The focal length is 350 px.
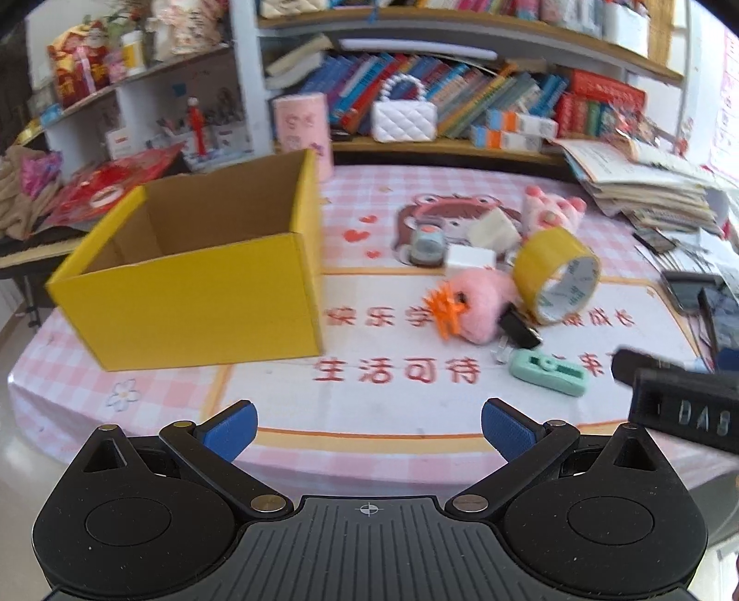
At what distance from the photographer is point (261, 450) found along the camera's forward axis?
229mm

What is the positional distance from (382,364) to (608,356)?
22.0 centimetres

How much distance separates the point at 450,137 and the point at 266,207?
1.489 ft

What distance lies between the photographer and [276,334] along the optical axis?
270mm

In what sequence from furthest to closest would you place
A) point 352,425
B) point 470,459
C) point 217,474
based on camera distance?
point 352,425, point 470,459, point 217,474

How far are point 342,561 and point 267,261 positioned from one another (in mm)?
205

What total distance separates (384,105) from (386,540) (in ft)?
2.259

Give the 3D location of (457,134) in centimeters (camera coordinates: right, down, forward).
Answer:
(18.4, -39.3, 64.3)

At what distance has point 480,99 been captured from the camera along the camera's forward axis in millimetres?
584

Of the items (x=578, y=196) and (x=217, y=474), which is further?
(x=578, y=196)

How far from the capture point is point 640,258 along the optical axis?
0.393 metres

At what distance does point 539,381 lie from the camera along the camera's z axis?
0.832 feet

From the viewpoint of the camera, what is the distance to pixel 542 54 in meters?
0.563

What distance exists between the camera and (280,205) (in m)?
0.415

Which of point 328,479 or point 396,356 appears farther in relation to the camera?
point 396,356

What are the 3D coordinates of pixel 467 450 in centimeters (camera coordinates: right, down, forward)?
(6.8, 9.3, 22.5)

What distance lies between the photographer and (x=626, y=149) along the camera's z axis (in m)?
0.431

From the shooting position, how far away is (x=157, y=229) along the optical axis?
0.399 m

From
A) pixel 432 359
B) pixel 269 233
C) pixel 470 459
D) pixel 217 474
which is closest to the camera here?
pixel 217 474

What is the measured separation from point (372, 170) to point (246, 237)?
0.299m

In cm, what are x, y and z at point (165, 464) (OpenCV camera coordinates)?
(-5.9, 4.2, 8.0)

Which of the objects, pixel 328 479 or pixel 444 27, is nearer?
pixel 328 479

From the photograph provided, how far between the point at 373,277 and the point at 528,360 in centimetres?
18.4
